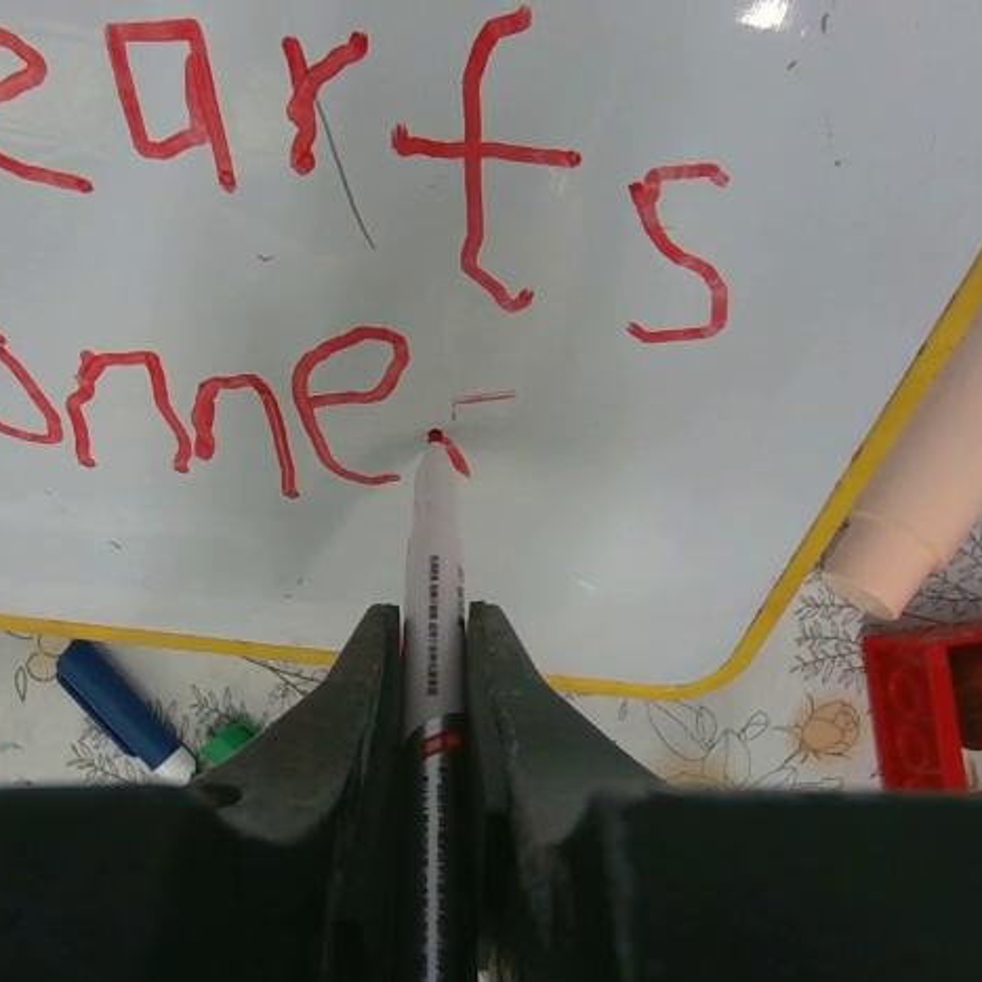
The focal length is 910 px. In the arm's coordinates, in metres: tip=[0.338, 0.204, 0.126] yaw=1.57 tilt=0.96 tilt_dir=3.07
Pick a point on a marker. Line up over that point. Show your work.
Marker: pixel (118, 709)
Spot straight below the gripper: (435, 626)
Error right in the picture ~ -0.078 m
Error up in the picture ~ -0.026 m
Picture right, in the arm's axes = (cos(yaw), sin(yaw)) = (cos(1.57), sin(1.57)) = (0.001, 1.000)
Picture up, in the arm's axes = (-sin(yaw), cos(yaw)) = (-1.000, 0.001)
Move = error right * picture right + error up * picture up = -0.078 * (0.001, 1.000) + (-0.026) * (-1.000, 0.001) = (0.026, -0.078) m
Goal = tip + move = (0.338, 0.204) + (0.026, -0.078) = (0.364, 0.126) m
Length of the move = sqrt(0.026**2 + (-0.078)**2) = 0.082 m
Lined up before moving (within 0.02 m)? 0.082 >= 0.02, so no
